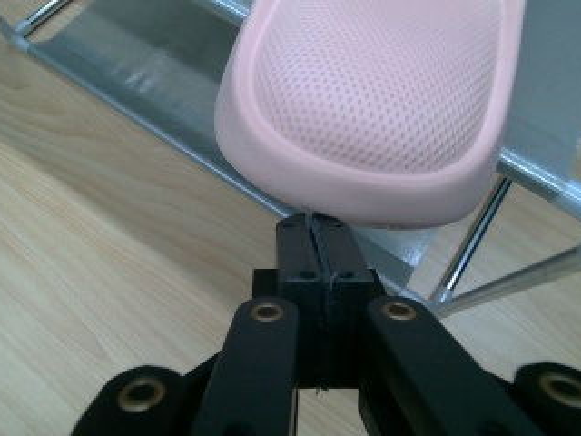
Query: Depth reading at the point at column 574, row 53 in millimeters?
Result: 165 millimeters
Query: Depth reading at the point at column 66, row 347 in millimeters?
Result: 290 millimeters
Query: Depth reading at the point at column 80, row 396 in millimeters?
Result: 278 millimeters
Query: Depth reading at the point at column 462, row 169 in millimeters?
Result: 101 millimeters
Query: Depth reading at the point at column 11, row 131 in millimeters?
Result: 355 millimeters
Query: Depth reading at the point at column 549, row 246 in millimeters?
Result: 333 millimeters
